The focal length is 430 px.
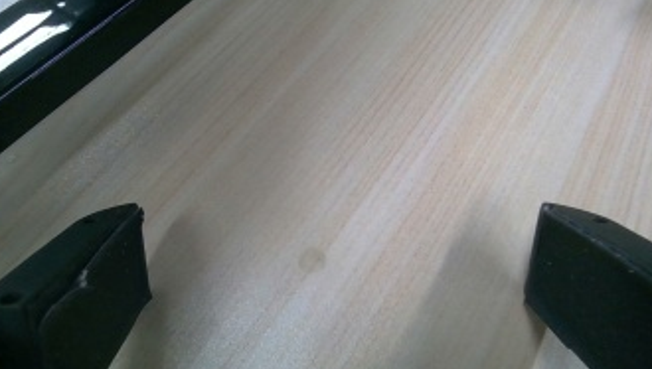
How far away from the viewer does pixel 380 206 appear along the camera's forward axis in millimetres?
111

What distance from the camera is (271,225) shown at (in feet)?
0.347

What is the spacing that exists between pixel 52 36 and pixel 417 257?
0.116m

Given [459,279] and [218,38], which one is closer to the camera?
[459,279]

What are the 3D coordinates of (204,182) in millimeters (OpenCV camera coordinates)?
(-32, 0, 110)

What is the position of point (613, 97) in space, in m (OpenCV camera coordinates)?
(0.085, -0.026, 0.134)

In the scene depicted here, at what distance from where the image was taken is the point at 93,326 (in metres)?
0.065

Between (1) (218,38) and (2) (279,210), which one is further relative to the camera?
(1) (218,38)

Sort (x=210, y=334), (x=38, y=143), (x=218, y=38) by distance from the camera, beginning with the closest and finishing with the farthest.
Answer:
(x=210, y=334), (x=38, y=143), (x=218, y=38)

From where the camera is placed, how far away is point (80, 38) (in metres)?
0.117

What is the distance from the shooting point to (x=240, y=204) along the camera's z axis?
0.354ft

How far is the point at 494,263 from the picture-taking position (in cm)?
10.5

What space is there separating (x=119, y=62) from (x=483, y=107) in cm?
11.0

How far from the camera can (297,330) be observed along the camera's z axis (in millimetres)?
94

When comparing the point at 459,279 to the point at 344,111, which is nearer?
the point at 459,279

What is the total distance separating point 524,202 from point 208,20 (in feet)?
0.360

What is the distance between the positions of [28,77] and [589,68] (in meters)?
0.164

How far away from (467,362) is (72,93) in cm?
12.5

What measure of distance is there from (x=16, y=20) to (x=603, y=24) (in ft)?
0.601

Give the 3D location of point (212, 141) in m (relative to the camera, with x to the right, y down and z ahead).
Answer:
(-0.031, -0.012, 0.117)

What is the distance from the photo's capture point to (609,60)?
142mm

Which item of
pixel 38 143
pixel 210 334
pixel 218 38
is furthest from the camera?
pixel 218 38

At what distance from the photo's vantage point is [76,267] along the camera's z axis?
0.204 feet
